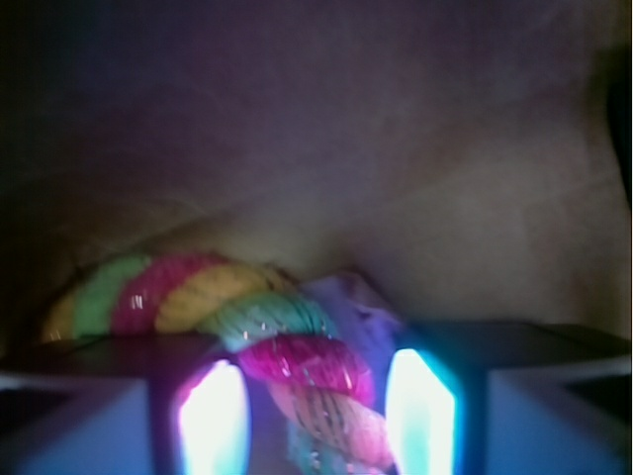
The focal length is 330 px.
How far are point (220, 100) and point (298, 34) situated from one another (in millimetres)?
20

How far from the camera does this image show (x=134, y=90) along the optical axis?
0.217 feet

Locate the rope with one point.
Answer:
(297, 360)

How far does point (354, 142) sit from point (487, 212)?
31mm

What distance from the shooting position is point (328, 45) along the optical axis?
63 millimetres

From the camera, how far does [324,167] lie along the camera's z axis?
66mm

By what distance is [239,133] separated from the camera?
6.6 cm

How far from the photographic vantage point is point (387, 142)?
0.065 meters

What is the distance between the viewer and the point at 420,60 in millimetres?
63

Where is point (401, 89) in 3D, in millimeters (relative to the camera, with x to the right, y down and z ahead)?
(20, -30, 64)

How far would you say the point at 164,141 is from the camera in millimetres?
67

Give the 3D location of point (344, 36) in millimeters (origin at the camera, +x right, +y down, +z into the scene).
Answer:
(9, -41, 63)

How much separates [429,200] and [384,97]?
23mm

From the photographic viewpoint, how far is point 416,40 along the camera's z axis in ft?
0.205
